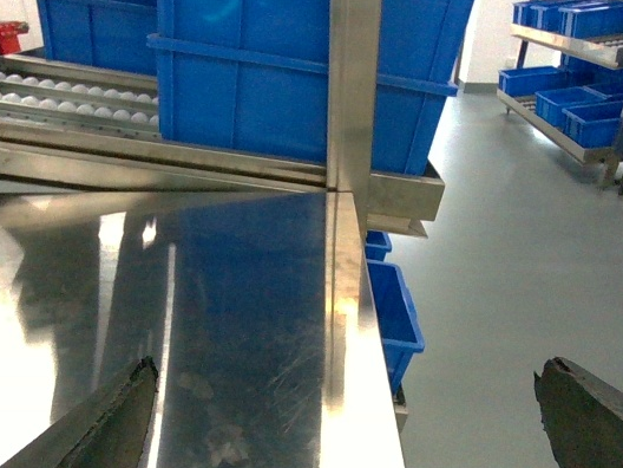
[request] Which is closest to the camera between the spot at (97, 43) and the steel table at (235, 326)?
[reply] The steel table at (235, 326)
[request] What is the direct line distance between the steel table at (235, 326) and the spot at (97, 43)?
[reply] 1017mm
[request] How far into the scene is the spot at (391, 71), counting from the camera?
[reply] 738mm
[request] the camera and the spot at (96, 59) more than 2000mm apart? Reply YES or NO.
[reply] NO
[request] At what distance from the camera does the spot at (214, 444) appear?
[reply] 320mm
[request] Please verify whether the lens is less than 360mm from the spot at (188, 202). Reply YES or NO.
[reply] NO
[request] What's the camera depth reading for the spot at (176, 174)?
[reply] 740mm
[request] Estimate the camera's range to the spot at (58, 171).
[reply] 738mm
